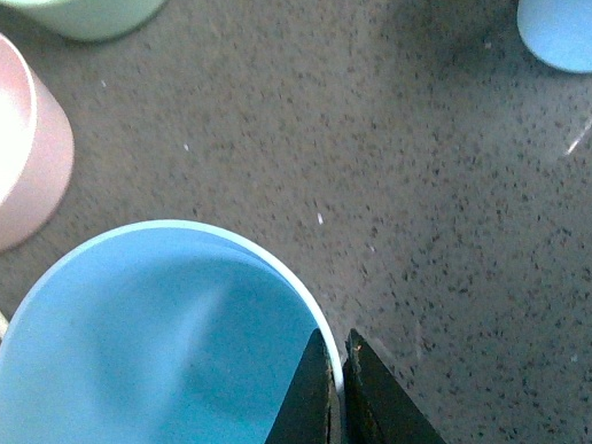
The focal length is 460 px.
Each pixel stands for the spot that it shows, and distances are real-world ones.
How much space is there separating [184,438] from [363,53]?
0.626 ft

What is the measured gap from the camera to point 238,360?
0.525 ft

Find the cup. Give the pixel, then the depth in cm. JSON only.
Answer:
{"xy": [148, 383], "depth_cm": 14.2}

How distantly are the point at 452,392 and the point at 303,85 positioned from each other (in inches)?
6.27

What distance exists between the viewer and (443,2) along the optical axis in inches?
9.08

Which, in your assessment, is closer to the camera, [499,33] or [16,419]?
[16,419]

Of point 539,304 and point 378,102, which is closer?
point 539,304

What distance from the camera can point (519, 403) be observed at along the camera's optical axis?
18.4cm

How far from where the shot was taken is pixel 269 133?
0.231 m

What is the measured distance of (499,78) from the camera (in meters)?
0.216

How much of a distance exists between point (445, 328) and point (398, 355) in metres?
0.023

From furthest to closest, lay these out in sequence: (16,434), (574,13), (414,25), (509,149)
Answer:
(414,25), (509,149), (574,13), (16,434)

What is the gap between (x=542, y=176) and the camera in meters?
0.203

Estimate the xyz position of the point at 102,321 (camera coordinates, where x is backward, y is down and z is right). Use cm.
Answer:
(-12.4, 2.8, -5.3)

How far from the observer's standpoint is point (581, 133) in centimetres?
20.4

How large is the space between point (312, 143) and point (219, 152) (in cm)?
4.8

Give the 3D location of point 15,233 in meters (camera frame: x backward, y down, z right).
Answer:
(-0.223, 0.006, -0.139)

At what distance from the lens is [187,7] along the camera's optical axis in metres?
0.258
